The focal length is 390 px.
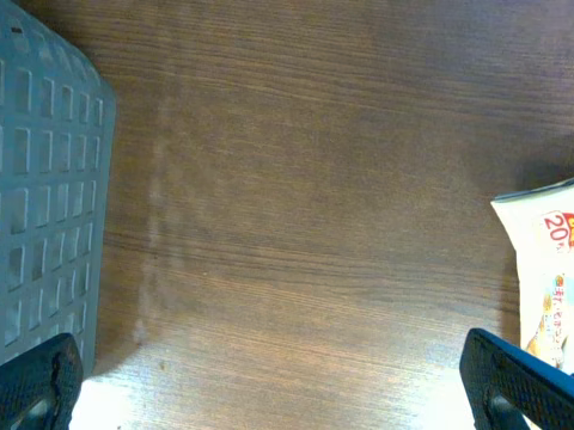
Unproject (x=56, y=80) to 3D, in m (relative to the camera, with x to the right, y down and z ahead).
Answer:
(-0.155, -0.090, 0.254)

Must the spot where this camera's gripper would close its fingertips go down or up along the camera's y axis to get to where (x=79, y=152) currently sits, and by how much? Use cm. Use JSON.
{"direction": "up", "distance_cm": 8.3}

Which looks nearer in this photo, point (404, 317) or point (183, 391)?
point (404, 317)

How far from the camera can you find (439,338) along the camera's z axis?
0.36 meters

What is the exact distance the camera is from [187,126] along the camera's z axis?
36.2 cm

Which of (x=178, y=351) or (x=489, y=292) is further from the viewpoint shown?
(x=178, y=351)

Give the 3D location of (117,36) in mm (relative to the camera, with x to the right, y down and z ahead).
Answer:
(-160, -169, 359)

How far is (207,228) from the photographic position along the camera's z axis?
370 mm

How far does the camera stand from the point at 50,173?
260mm

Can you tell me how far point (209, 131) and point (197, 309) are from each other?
0.17 m

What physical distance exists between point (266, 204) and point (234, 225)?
1.41 inches

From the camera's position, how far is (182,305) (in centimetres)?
38.2

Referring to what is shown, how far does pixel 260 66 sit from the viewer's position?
0.35 metres

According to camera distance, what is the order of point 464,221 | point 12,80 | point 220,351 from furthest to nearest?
1. point 220,351
2. point 464,221
3. point 12,80

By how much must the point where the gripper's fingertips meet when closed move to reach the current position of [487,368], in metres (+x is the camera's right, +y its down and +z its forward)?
(0.048, 0.000, -0.009)

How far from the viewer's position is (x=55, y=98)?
0.25 metres

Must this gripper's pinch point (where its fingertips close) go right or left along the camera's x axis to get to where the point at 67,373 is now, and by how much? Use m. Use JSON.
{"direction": "left", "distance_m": 0.047}

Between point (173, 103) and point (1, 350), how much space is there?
0.24m

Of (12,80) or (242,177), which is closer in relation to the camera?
(12,80)

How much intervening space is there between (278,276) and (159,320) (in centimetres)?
13.0

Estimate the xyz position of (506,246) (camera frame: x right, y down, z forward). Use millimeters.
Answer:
(192, 28, 344)

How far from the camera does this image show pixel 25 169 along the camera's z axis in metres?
0.23

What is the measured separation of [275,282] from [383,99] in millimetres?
192

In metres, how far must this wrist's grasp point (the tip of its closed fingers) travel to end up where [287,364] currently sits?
0.30

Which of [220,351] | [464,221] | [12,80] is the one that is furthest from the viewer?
[220,351]

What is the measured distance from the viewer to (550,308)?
1.055 ft

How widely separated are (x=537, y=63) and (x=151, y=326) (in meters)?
0.42
